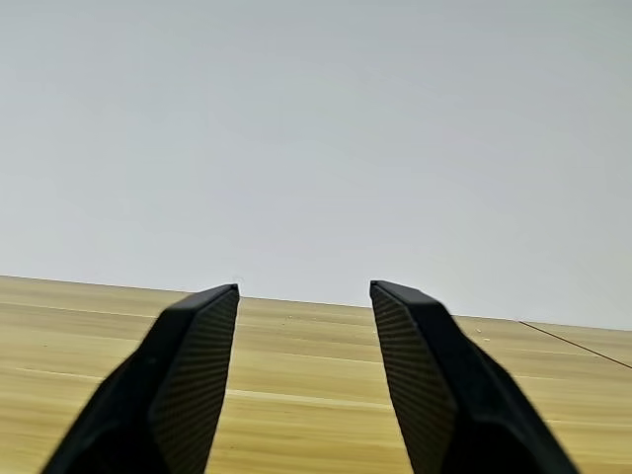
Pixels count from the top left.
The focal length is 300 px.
The z-distance from the camera to the spot at pixel <465, 98> is 49.7 cm.
The distance between the camera and the spot at pixel <325, 296> comes out to 56.9 cm.
The distance between the camera and the spot at pixel <268, 259> comes out to 56.7 cm.
Looking through the camera, the spot at pixel <191, 56> is about 49.6 cm away.
As the crow flies, the spot at pixel <325, 296> to the spot at pixel <465, 98> is 41.6 cm.
The distance from the spot at pixel <295, 149> to the spot at pixel <48, 290> is 49.6 cm.
